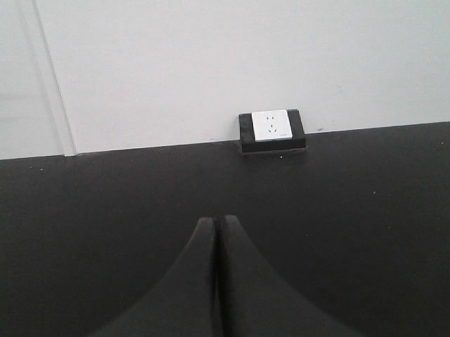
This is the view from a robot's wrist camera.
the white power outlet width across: 8.3 centimetres
